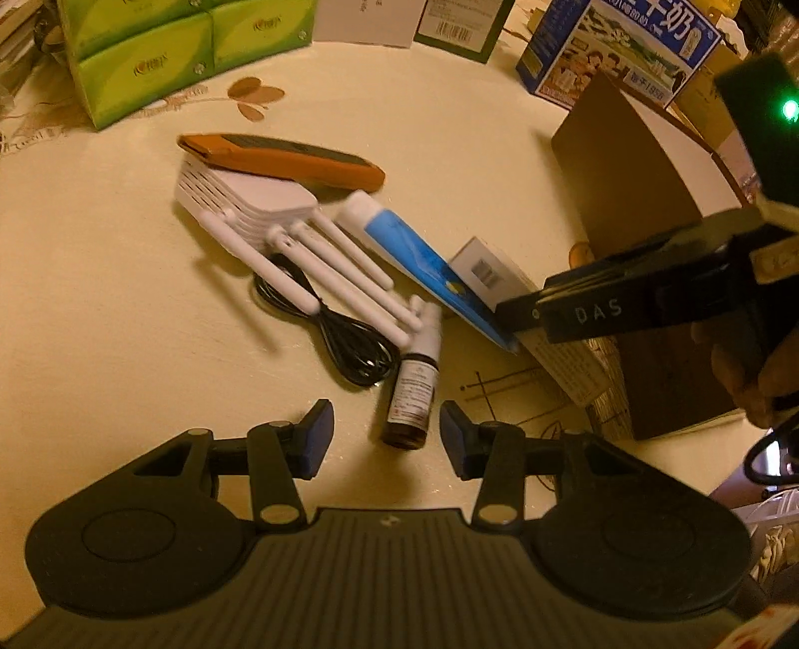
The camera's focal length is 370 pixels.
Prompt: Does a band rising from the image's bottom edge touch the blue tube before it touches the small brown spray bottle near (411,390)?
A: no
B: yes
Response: A

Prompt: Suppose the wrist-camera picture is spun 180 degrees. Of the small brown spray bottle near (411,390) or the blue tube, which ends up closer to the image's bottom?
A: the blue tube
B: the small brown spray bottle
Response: A

